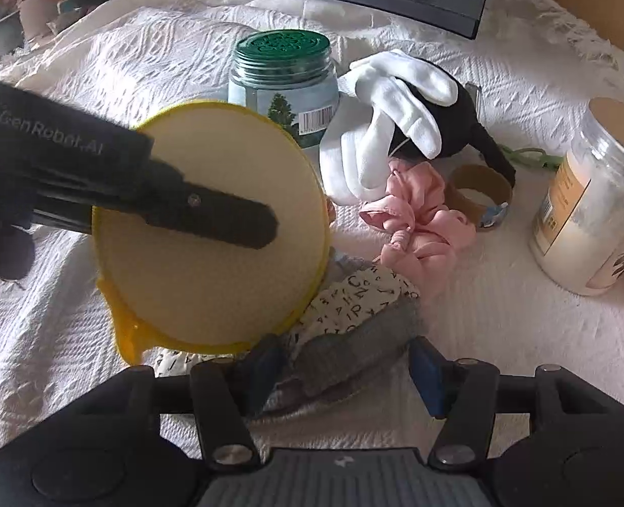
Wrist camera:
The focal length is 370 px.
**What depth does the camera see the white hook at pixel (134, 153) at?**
not in the image

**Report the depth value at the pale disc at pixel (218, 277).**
5.3 in

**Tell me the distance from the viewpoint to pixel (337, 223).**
8.7 in

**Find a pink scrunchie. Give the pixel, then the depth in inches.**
(416, 221), 7.6 in

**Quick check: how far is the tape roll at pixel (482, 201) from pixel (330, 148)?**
4.0 in

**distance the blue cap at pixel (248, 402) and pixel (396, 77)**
not in the image

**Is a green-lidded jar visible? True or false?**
true

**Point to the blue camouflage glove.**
not visible

